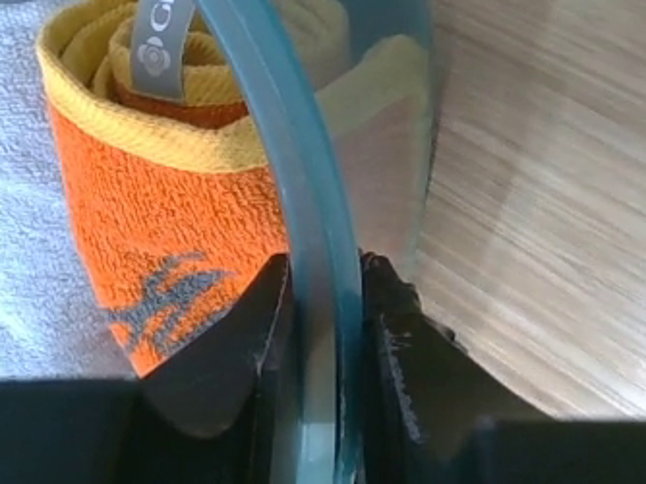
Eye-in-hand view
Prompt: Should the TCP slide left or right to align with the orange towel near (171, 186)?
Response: Left.

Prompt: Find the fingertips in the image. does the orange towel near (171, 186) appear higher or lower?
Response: Higher.

